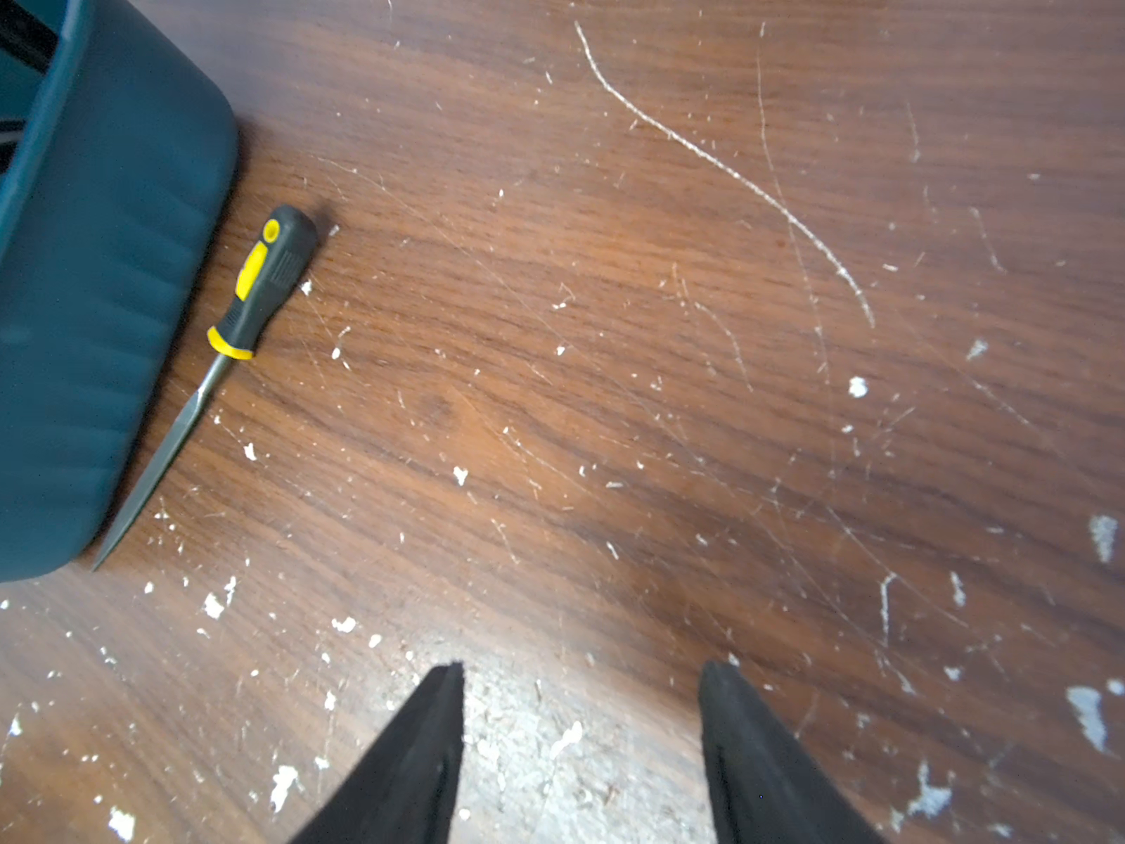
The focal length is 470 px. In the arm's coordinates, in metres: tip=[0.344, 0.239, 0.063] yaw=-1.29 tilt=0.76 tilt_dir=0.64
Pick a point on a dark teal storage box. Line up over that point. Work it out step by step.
Dark teal storage box: pixel (17, 408)
Where the gripper would land: (625, 652)
Error right in the picture ≈ -0.208 m
Error up in the picture ≈ 0.070 m
Picture right, in the arm's axes = (cos(yaw), sin(yaw)) = (cos(-1.29), sin(-1.29)) = (0.277, -0.961)
Picture up, in the arm's axes = (-sin(yaw), cos(yaw)) = (0.961, 0.277)
Move = error right * picture right + error up * picture up = -0.208 * (0.277, -0.961) + 0.070 * (0.961, 0.277) = (0.010, 0.219) m
Target = tip + move = (0.344, 0.239) + (0.010, 0.219) = (0.354, 0.458) m
Length of the move = sqrt(0.010^2 + 0.219^2) = 0.219 m
Already lined up (within 0.02 m)? 0.219 >= 0.02, so no
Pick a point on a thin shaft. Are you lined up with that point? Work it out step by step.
Thin shaft: pixel (185, 420)
Where the gripper would land: (625, 652)
Error right in the picture ≈ -0.194 m
Error up in the picture ≈ 0.077 m
Picture right, in the arm's axes = (cos(yaw), sin(yaw)) = (cos(-1.29), sin(-1.29)) = (0.277, -0.961)
Picture up, in the arm's axes = (-sin(yaw), cos(yaw)) = (0.961, 0.277)
Move = error right * picture right + error up * picture up = -0.194 * (0.277, -0.961) + 0.077 * (0.961, 0.277) = (0.020, 0.208) m
Target = tip + move = (0.344, 0.239) + (0.020, 0.208) = (0.364, 0.447) m
Length of the move = sqrt(0.020^2 + 0.208^2) = 0.209 m
Lined up (within 0.02 m)? 0.209 >= 0.02, so no
